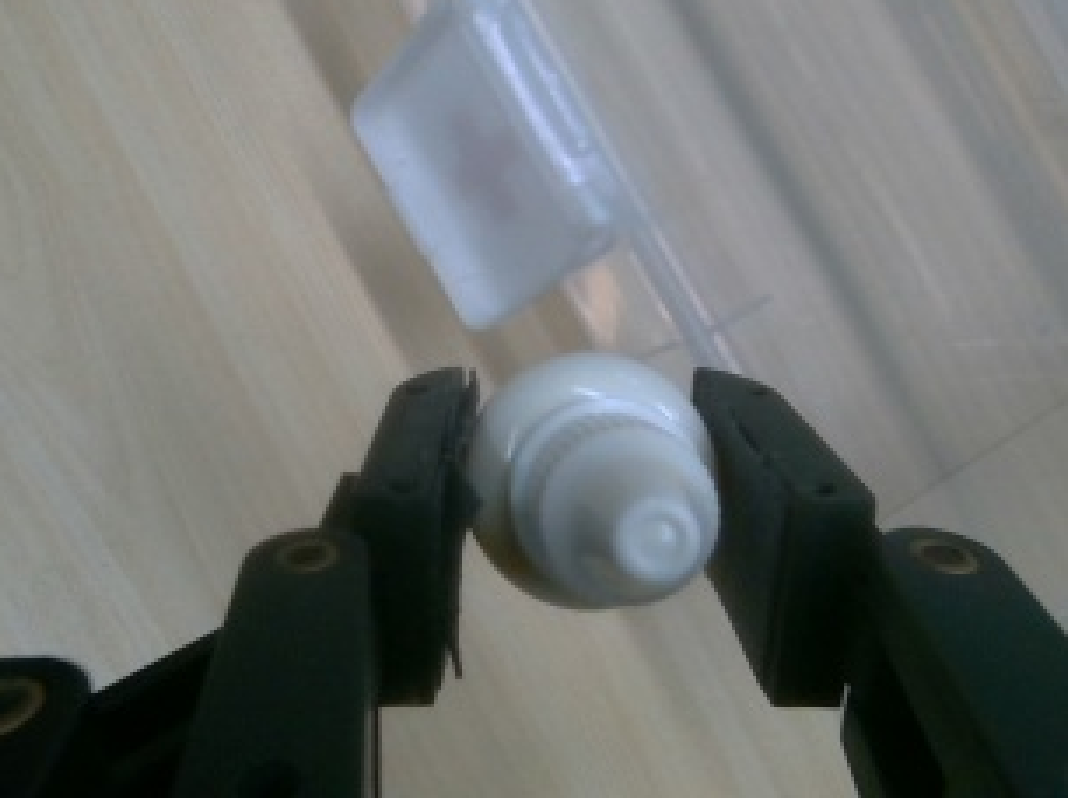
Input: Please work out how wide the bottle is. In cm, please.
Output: 3 cm
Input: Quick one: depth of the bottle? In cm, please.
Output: 8 cm
